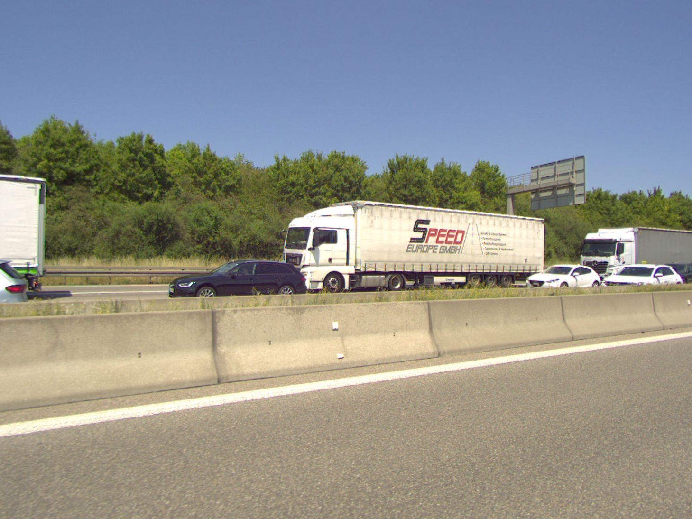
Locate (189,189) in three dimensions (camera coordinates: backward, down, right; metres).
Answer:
(-41.14, -6.11, -14.10)

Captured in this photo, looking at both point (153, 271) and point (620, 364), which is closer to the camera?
point (620, 364)

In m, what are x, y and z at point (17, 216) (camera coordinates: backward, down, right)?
(-14.23, -1.33, -10.51)

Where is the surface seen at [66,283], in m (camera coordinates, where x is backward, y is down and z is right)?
(-8.77, 0.45, -5.47)

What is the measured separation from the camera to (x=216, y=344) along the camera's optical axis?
18.0ft

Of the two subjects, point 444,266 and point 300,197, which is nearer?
point 444,266

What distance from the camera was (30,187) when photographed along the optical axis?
14397 mm

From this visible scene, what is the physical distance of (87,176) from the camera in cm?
3484

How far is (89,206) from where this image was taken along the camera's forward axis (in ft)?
113

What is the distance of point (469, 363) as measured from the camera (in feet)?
22.0

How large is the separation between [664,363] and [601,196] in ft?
253

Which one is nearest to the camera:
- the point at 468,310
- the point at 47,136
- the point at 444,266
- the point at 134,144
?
the point at 468,310

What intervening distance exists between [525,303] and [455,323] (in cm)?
188

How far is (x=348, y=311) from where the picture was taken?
21.9ft

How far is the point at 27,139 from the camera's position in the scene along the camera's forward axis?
127 ft

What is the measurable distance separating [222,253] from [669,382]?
33097 mm

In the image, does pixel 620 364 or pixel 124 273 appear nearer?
pixel 620 364

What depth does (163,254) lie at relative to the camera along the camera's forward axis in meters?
33.6

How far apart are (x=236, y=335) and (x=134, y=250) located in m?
30.6

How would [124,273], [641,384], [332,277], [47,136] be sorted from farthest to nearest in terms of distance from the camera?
1. [47,136]
2. [124,273]
3. [332,277]
4. [641,384]

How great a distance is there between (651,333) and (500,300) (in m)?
3.82

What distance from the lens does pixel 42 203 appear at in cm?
1461

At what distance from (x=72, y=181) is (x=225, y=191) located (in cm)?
1361
